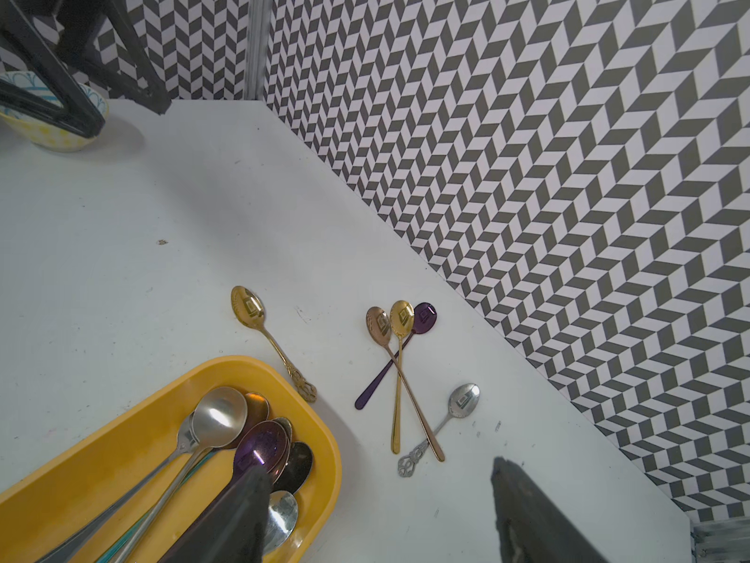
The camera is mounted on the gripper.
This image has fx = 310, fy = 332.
Please report the left/right offset of the gold spoon at (249, 311) from the gripper. Report lengths in cm. Just the number. Use signs: + is right.
Answer:
-14.7
In order to align with the round-bowled silver spoon at (465, 395), should the arm translate left or right?
Answer:
right
From the tips of the fingers, how far forward along the approach axis is the round-bowled silver spoon at (465, 395) in cm? Just the number.
Answer:
28.9
Suppose you drive the end effector forward by 38 cm. Would you still come up short of the gold spoon at (249, 311)?
Answer:
no
